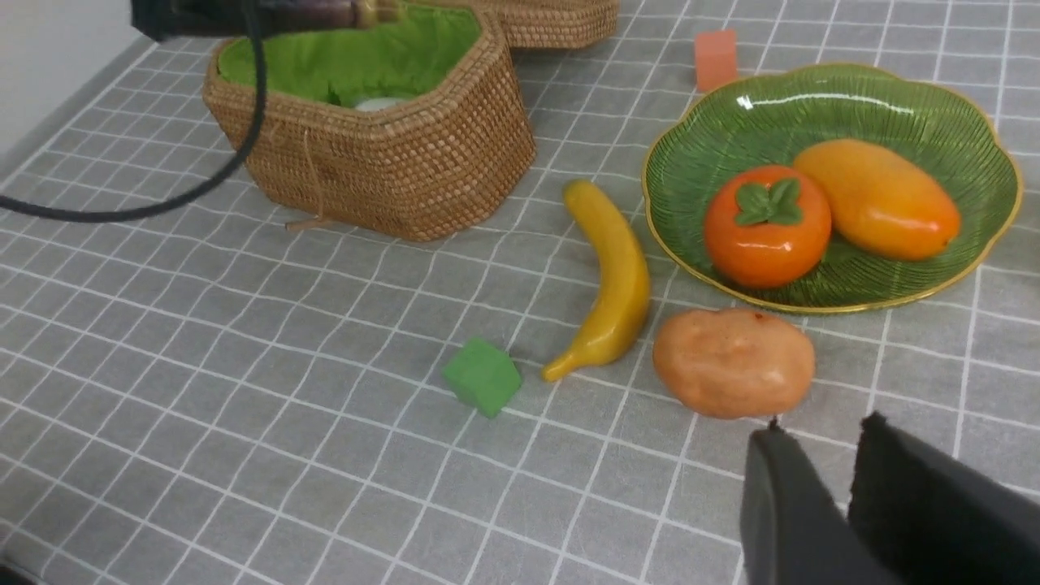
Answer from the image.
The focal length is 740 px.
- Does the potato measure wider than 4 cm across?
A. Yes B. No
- A
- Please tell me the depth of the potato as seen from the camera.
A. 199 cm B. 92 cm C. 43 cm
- C
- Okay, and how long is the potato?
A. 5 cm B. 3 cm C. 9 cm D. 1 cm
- C
